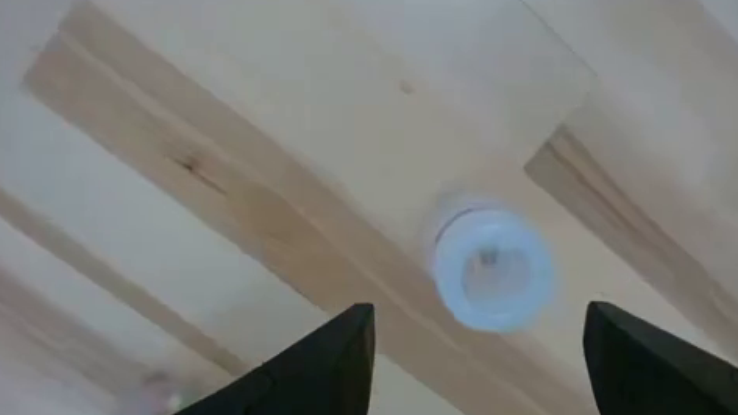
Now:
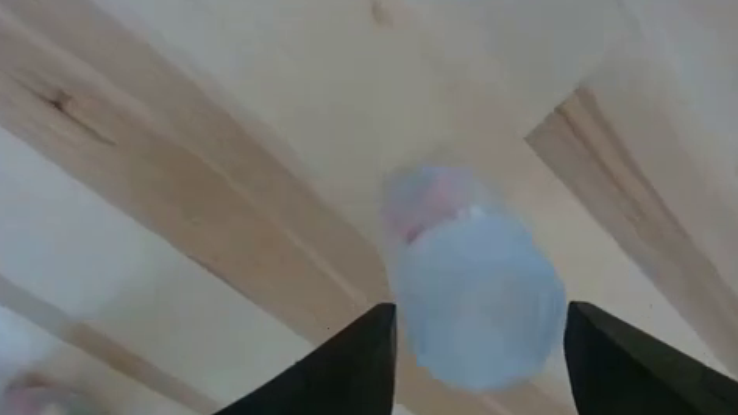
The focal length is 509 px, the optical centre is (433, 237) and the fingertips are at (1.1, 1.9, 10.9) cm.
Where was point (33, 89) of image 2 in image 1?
[173, 157]
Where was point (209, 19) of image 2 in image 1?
[290, 102]
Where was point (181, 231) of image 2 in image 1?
[272, 257]
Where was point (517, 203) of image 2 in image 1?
[525, 221]
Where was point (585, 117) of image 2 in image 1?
[567, 148]
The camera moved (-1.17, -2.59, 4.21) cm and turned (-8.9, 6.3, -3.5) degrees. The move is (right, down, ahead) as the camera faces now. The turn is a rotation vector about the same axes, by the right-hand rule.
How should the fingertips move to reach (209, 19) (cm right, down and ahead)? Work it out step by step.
Same point in image 1: (290, 102)
Lens distortion: small, but there's too little parallax to triangulate reliably
Depth by eye ≈ 12.4 cm
Right of the camera = (x − centre x) × depth / focal length = (209 − 433) × 12.4 / 509 = -5.5 cm
Down from the camera = (y − centre y) × depth / focal length = (19 − 237) × 12.4 / 509 = -5.3 cm
From the fingertips = (right, down, depth) − fingertips = (-5.5, -5.3, 12.4) − (1.1, 1.9, 10.9) = (-6.6, -7.2, 1.5) cm
If I closed now, would that point be between the fingertips? no
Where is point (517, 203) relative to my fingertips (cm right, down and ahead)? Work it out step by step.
Same point in image 1: (525, 221)
Lens distortion: small
With the camera's turn undone = (525, 221) rotated by (8.9, -6.3, 3.5) degrees = (472, 146)
Shift in y = 146 − 203 = -57 px
Pixels from centre = 146 − 237 = -91 px
Depth = (focal length × move down − pixels from centre × move ahead) / shift = (509 × (-2.59) − (-91) × 4.21) / (-57) = (-1318.31 − (-383.11)) / (-57) = -935.2 / (-57) = 16.4 cm
Right of the camera = (x − centre x) × depth / focal length = (517 − 433) × 16.4 / 509 = 2.7 cm
Down from the camera = (y − centre y) × depth / focal length = (203 − 237) × 16.4 / 509 = -1.1 cm
From the fingertips = (right, down, depth) − fingertips = (2.7, -1.1, 16.4) − (1.1, 1.9, 10.9) = (1.6, -3.0, 5.5) cm
If I closed now, would that point be between the fingertips? no
